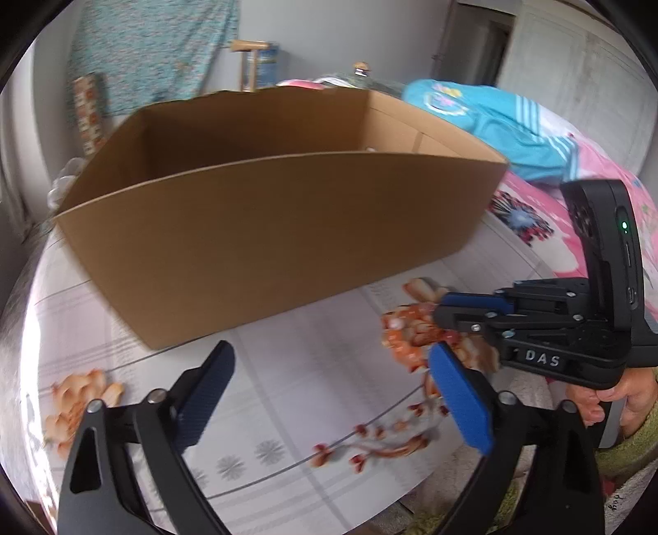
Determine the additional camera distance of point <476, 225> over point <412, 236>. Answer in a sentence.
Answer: Along the optical axis, point <476, 225> is offset behind point <412, 236> by 43 millimeters.
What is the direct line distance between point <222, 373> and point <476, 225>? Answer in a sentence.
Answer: As the crow flies, point <222, 373> to point <476, 225> is 240 millimeters.
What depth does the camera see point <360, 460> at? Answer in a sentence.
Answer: The range from the camera to point <360, 460> is 114 millimeters.
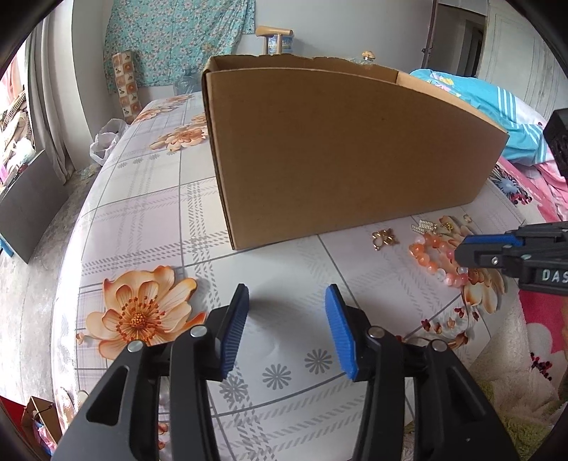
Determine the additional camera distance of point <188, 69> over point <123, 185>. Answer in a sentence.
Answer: Along the optical axis, point <188, 69> is offset behind point <123, 185> by 1133 millimeters.
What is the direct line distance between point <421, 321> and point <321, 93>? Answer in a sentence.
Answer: As the crow flies, point <421, 321> to point <321, 93> is 145 millimeters.
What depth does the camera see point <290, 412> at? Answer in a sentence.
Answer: The range from the camera to point <290, 412> is 86 millimeters.
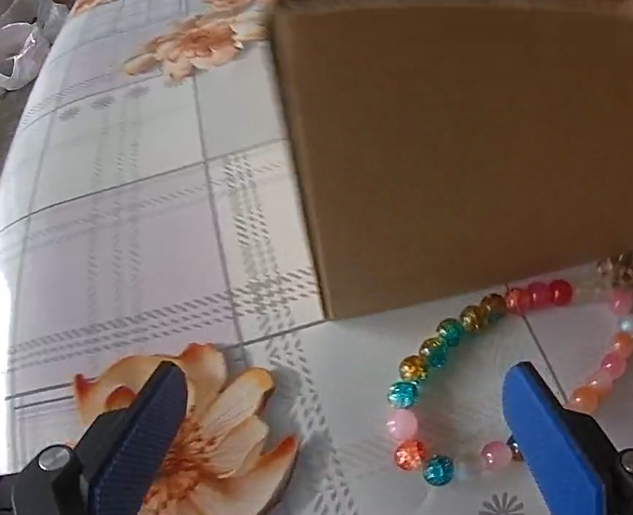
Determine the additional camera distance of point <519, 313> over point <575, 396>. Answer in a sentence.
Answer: Along the optical axis, point <519, 313> is offset behind point <575, 396> by 25 millimeters.
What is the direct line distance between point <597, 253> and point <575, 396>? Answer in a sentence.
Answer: As the crow flies, point <597, 253> to point <575, 396> is 60 millimeters.
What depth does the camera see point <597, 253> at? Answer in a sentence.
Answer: The range from the camera to point <597, 253> is 150 millimeters.
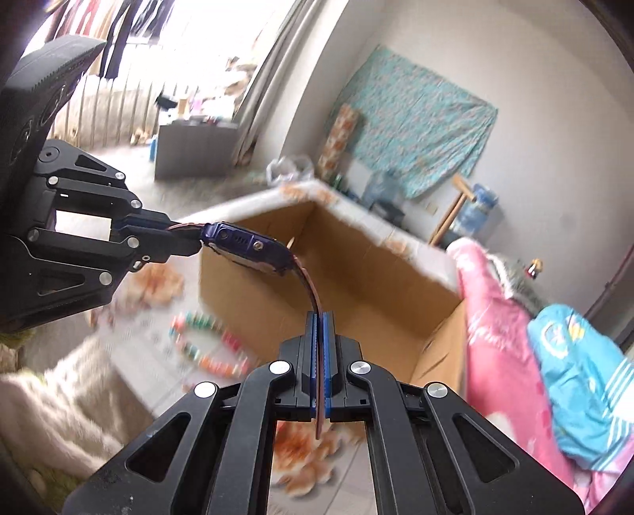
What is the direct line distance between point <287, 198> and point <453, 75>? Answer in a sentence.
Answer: As the crow flies, point <287, 198> to point <453, 75> is 2006 millimeters.
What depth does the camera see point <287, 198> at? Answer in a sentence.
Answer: The range from the camera to point <287, 198> is 653 millimeters.
